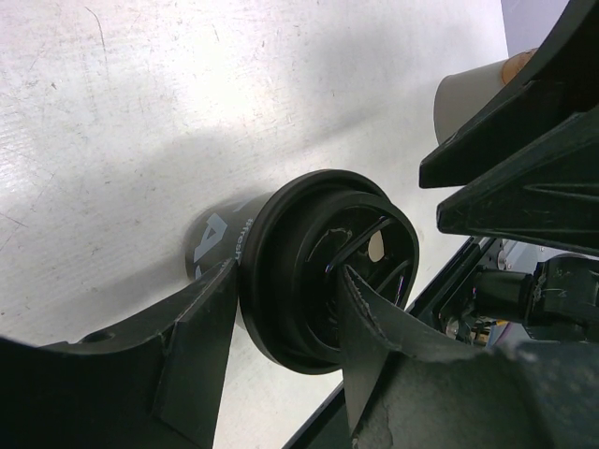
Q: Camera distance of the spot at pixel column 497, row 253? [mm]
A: Approx. 509 mm.
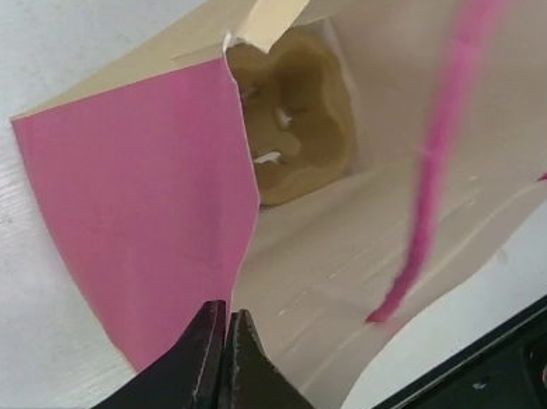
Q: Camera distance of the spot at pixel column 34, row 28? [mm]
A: Approx. 352 mm.
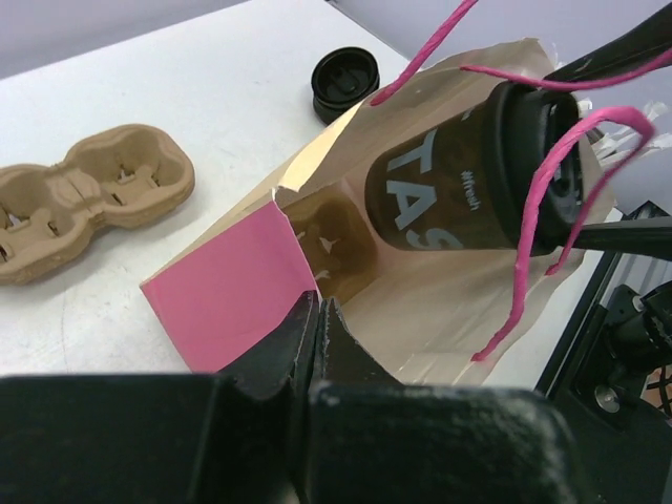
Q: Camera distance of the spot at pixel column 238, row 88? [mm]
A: Approx. 583 mm.
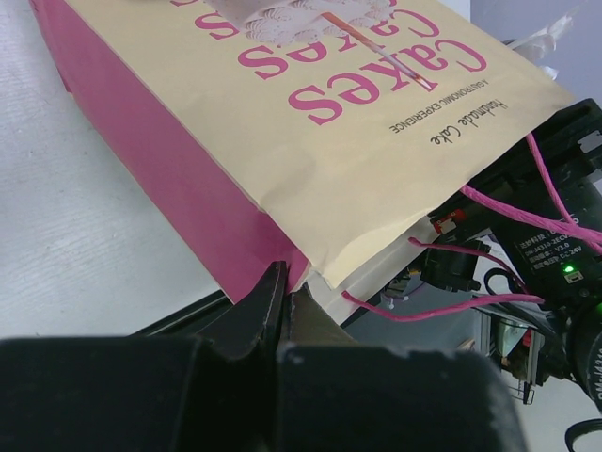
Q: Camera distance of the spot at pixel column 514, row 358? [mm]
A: Approx. 1308 mm.
